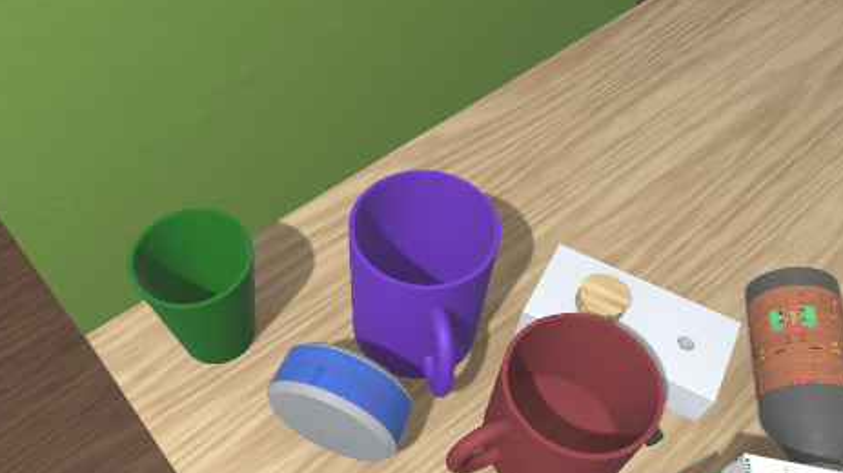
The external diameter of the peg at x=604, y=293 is 0.033 m.
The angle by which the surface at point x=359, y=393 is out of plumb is 67°.
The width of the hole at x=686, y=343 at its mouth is 0.011 m.
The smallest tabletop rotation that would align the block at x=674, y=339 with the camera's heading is 66°.
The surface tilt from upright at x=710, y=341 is 90°.
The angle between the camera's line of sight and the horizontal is 52°.
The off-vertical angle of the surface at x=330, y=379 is 88°.
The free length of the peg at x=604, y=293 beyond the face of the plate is 0.013 m.
